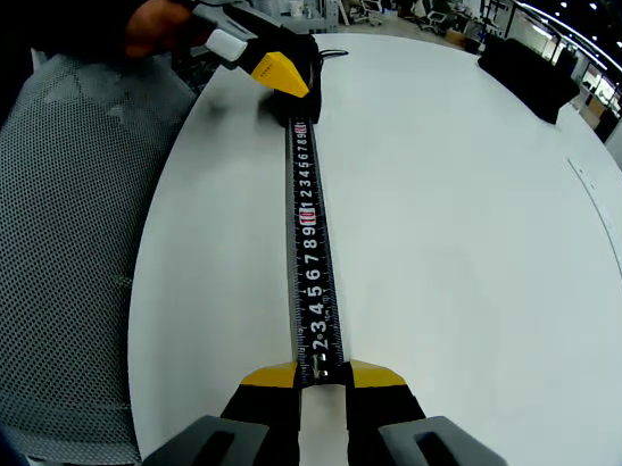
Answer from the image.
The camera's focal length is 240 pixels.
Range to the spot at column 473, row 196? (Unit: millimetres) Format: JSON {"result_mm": 175}
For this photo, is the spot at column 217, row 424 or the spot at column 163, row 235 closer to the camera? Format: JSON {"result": "spot at column 217, row 424"}
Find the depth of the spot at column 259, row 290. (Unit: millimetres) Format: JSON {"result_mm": 146}
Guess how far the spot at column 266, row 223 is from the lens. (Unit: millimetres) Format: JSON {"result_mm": 170}
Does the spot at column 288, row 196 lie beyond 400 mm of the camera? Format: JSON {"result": false}
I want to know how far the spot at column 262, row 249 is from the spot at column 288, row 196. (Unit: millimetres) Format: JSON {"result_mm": 42}
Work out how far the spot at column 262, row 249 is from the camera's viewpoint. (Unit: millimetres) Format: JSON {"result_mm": 160}
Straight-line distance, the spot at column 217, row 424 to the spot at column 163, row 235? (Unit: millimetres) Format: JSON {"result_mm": 161}
